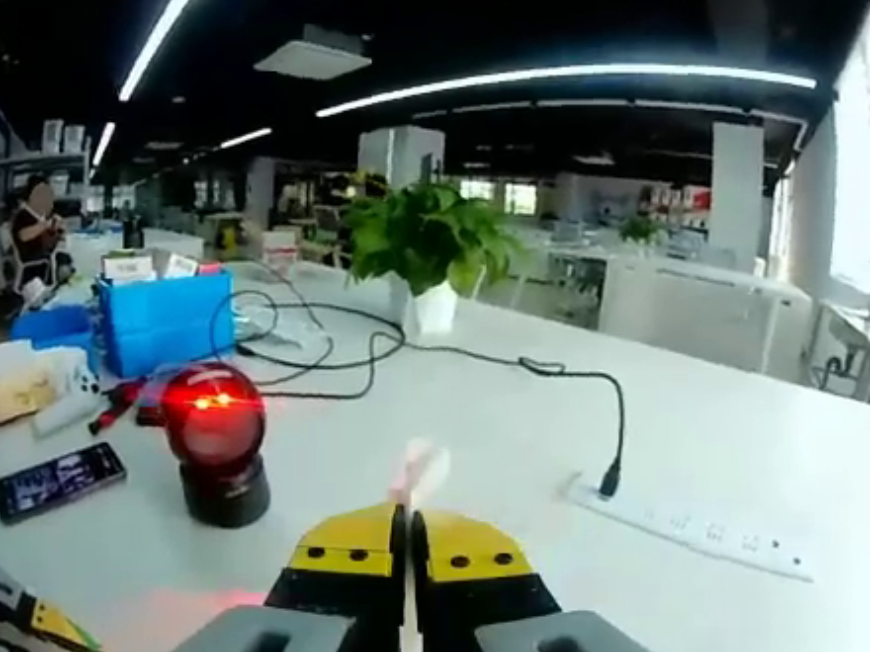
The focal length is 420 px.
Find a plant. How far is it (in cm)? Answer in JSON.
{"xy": [428, 234], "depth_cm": 75.2}
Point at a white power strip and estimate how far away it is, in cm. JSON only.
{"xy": [712, 538], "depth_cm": 28.1}
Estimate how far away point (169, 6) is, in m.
2.041
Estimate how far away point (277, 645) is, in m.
0.045
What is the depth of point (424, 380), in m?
0.643
